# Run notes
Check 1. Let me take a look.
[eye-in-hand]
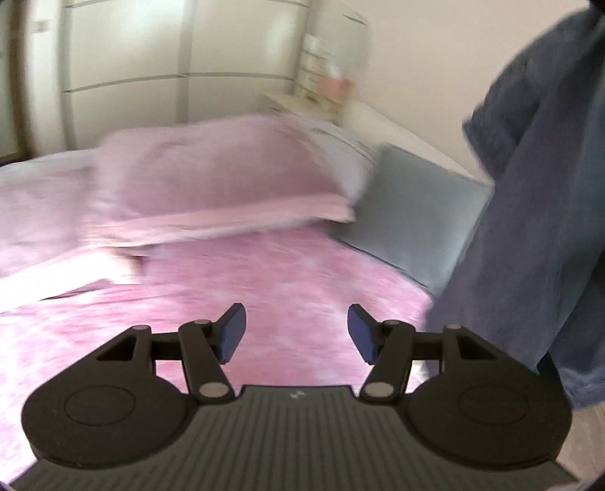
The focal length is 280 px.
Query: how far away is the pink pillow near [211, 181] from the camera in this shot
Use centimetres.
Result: 70.2 cm
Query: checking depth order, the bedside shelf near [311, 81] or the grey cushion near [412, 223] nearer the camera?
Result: The grey cushion
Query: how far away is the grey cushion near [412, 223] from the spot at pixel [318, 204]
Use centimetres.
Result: 28.6 cm
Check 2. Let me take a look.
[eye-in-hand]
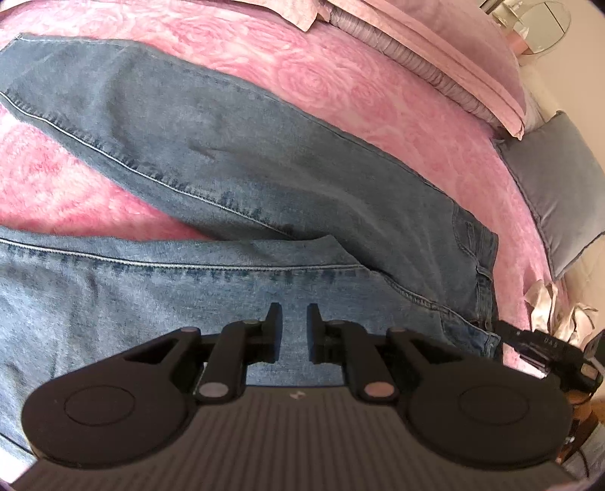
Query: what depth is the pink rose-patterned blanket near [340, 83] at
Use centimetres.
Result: 40.0 cm
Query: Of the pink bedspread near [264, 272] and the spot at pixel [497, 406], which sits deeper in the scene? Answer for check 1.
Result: The pink bedspread near [264, 272]
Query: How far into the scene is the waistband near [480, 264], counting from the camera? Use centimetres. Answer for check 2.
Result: 35.9 cm
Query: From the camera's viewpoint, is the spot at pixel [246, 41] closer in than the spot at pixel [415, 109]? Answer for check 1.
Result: No
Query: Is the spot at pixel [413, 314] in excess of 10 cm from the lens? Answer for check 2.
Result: Yes
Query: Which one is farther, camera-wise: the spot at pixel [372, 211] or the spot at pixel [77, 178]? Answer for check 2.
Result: The spot at pixel [372, 211]
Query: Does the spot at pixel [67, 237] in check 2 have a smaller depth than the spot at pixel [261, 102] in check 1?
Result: Yes
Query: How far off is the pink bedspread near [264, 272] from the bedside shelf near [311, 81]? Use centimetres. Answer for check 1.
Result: 146.2 cm
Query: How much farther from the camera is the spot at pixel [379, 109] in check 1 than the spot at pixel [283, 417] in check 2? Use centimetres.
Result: 124.2 cm
